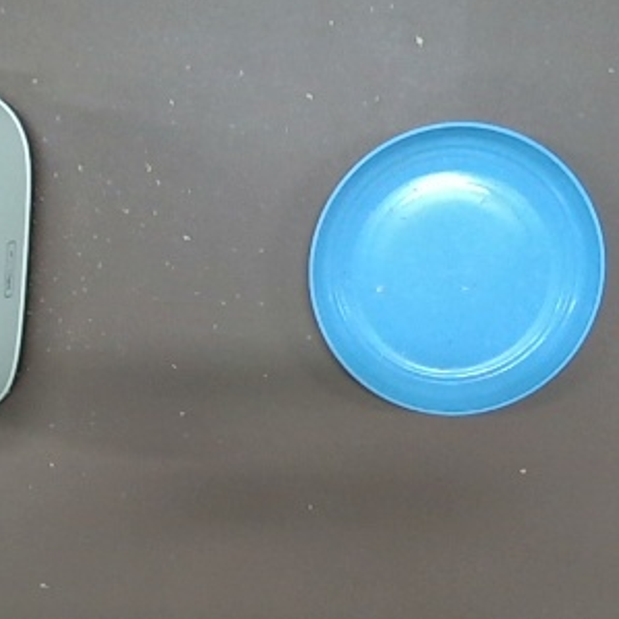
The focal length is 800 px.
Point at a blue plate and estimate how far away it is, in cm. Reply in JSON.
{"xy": [456, 268], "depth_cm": 55.7}
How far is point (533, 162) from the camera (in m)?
0.531
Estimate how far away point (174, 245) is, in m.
0.569
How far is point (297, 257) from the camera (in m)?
0.569
